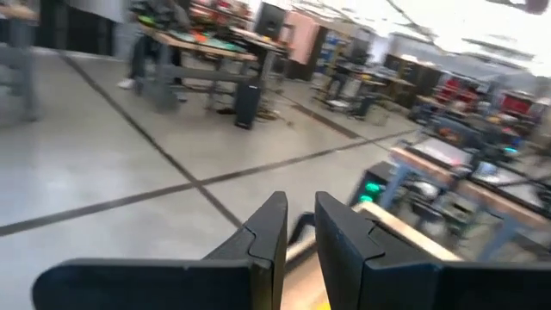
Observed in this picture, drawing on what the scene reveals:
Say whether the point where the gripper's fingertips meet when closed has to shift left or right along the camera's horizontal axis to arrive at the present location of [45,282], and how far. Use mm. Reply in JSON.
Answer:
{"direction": "left", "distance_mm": 39}

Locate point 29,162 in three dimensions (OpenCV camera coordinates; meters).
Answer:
(-1.697, 0.035, 1.890)

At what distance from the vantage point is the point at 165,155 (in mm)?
2541

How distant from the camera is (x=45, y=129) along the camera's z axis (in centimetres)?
230.5

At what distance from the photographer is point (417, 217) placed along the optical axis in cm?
247.9

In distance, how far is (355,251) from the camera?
0.06m

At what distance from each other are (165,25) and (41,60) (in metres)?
1.98

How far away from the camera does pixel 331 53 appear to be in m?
5.80

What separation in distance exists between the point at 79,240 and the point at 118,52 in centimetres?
432.7

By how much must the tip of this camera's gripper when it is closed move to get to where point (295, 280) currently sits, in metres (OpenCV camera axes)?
(0.025, 0.215, 0.419)

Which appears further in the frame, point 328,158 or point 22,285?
point 328,158

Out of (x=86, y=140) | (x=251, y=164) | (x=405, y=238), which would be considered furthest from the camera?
(x=251, y=164)

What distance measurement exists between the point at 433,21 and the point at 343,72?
1.74 metres

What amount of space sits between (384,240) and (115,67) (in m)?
5.41

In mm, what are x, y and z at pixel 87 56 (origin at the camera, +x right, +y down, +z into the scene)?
(-3096, -1643, 4497)

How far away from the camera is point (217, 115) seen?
391.5 centimetres

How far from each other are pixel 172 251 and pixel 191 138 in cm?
164.9

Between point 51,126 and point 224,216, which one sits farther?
point 51,126

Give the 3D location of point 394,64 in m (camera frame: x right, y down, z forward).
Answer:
(2.338, -1.852, 5.519)

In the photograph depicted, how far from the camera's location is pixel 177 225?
5.862ft

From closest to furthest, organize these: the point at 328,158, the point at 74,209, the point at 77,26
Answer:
1. the point at 74,209
2. the point at 328,158
3. the point at 77,26

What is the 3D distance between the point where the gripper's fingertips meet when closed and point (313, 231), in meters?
0.60

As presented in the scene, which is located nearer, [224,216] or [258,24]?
[224,216]

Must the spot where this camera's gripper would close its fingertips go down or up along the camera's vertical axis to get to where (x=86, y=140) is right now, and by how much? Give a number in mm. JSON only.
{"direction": "up", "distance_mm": 158}

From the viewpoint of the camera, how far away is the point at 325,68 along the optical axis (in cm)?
607.1

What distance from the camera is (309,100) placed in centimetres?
617.4

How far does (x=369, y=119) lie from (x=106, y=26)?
5.20 meters
